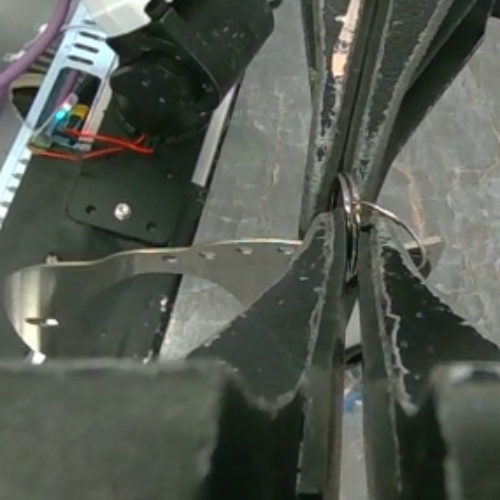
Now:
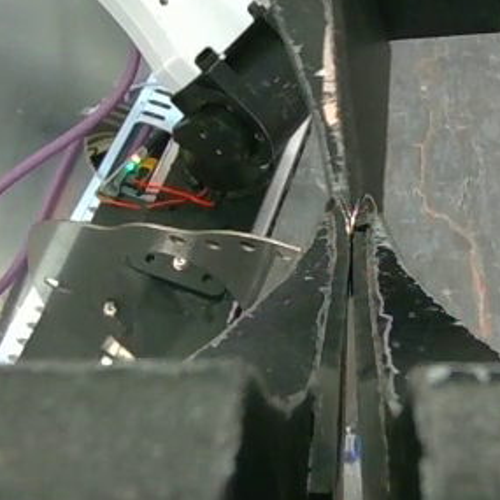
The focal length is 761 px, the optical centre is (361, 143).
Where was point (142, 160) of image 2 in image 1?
[73, 107]
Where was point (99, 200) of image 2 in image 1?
[30, 152]
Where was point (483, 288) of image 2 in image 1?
[421, 221]
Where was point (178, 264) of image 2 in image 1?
[120, 213]
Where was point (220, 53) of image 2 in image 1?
[170, 1]
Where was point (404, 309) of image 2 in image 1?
on the gripper
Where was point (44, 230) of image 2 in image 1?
out of view
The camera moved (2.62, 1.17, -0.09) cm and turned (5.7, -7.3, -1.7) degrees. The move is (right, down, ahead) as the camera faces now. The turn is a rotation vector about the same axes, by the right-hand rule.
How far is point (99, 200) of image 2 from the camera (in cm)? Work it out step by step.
Match in image 1: (30, 152)
Lens distortion: small
Without the rotation = (30, 152) rotated by (-5.7, 7.3, 1.7) degrees = (137, 218)
Shift in x = 137 − 99 = 38 px
Pixels from centre = 137 − 361 = -224 px
Depth = (focal length × move right − pixels from centre × move ahead) ÷ shift = (761 × 2.62 − (-224) × (-0.09)) ÷ 38 = (1993.82 − 20.16) ÷ 38 = 1973.66 ÷ 38 = 51.9 cm
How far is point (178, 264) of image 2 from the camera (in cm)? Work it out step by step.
Match in image 1: (120, 213)
Lens distortion: small
Without the rotation = (120, 213) rotated by (-5.7, 7.3, 1.7) degrees = (218, 281)
Shift in x = 218 − 178 = 40 px
Pixels from centre = 218 − 361 = -143 px
Depth = (focal length × move right − pixels from centre × move ahead) ÷ shift = (761 × 2.62 − (-143) × (-0.09)) ÷ 40 = (1993.82 − 12.87) ÷ 40 = 1980.95 ÷ 40 = 49.5 cm
